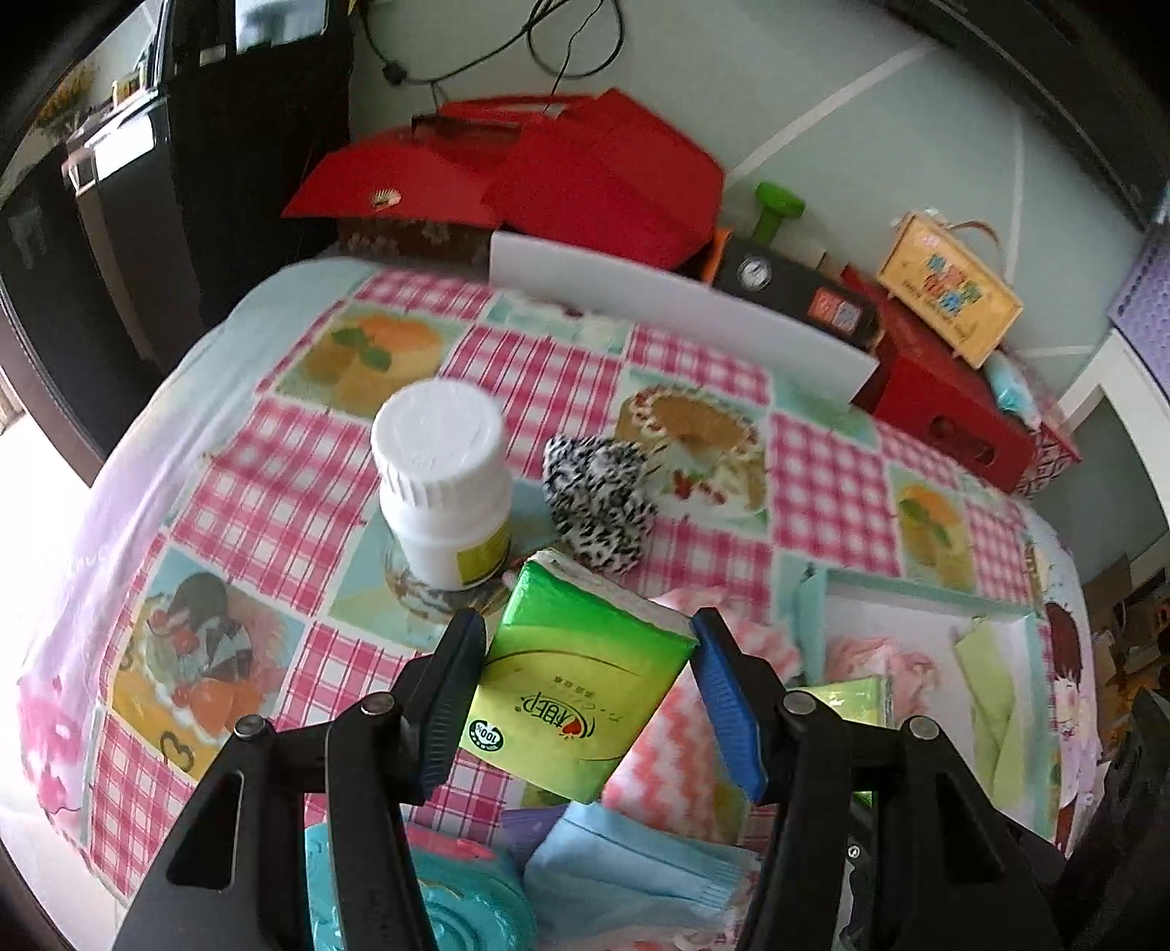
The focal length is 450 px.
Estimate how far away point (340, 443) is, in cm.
25.3
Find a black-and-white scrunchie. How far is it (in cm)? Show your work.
Location: (597, 505)
Edge pixels: (546, 503), (658, 509)
Size in pixels = √((658 − 546)² + (509 − 503)²) = 112 px
True size ≈ 6.1 cm
Distance = focal length × true size ÷ size in pixels = 450 × 6.1 ÷ 112 = 24.5 cm
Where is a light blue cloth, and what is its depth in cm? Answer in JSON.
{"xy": [629, 871], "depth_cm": 12.7}
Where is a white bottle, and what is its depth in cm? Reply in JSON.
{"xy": [443, 483], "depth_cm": 14.5}
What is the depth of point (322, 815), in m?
0.148
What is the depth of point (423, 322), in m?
0.321
